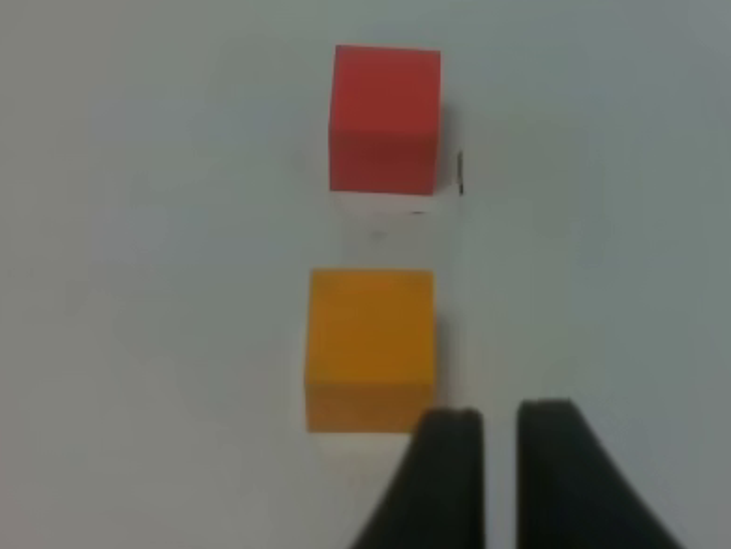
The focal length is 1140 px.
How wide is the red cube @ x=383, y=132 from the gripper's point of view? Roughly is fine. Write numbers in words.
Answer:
four centimetres
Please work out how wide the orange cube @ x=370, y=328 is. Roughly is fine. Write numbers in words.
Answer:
four centimetres
